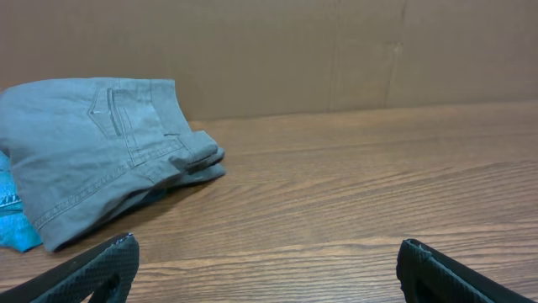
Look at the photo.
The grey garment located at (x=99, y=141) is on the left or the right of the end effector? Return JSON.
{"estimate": "left"}
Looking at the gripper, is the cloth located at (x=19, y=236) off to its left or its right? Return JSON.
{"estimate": "left"}
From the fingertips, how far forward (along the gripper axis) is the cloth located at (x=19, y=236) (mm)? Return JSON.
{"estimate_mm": 158}
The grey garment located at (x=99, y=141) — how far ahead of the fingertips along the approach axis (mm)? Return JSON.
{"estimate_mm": 219}
